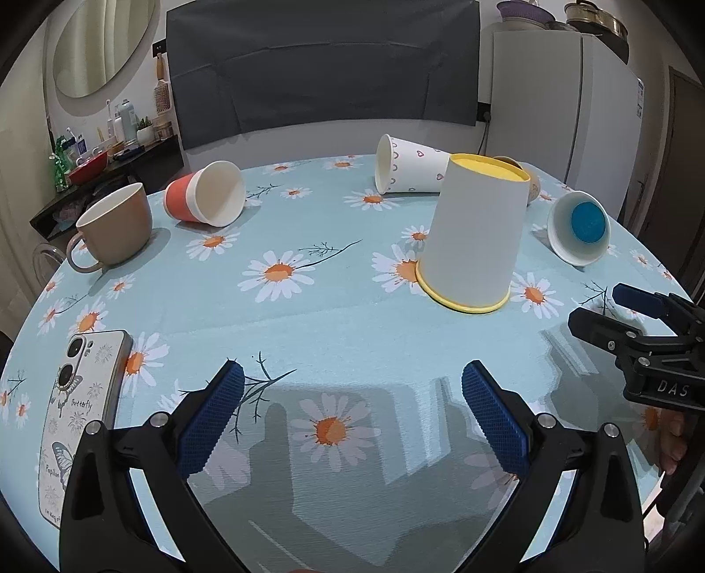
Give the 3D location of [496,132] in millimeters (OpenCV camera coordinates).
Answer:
(600, -640, 873)

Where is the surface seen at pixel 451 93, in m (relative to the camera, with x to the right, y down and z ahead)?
(0.389, -0.757, 0.809)

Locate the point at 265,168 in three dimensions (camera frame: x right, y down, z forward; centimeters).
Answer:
(-15.2, -21.1, 43.1)

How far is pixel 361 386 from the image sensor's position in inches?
5.36

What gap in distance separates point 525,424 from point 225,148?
1068 millimetres

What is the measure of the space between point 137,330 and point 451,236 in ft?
0.776

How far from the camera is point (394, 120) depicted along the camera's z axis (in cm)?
86.6

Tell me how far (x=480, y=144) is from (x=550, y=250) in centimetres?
100.1

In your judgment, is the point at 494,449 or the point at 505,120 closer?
the point at 494,449

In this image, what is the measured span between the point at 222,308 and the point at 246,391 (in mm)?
71

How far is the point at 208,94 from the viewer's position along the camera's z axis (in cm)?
66.6

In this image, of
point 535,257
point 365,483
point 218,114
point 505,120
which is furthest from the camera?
point 505,120

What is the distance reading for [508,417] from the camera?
0.068 metres

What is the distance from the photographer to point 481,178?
0.414 feet

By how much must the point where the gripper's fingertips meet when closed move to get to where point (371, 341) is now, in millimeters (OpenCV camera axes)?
(12, -3, 27)

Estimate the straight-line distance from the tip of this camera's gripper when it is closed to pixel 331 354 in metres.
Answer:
0.024

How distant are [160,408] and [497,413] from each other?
170 mm

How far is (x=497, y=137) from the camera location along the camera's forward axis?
87.6 centimetres

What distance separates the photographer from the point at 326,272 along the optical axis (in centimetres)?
20.7

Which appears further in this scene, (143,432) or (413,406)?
(413,406)

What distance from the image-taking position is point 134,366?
13.6 centimetres

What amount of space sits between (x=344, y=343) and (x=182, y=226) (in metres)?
0.262

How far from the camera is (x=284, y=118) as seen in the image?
797 millimetres

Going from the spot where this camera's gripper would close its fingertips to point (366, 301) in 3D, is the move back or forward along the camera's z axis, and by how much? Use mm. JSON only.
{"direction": "forward", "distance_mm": 52}

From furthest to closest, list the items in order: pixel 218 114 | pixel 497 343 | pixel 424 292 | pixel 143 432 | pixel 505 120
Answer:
pixel 505 120 → pixel 218 114 → pixel 424 292 → pixel 497 343 → pixel 143 432

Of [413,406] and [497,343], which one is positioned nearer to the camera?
[413,406]

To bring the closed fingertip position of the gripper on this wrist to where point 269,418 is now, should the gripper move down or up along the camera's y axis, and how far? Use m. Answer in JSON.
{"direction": "down", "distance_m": 0.031}
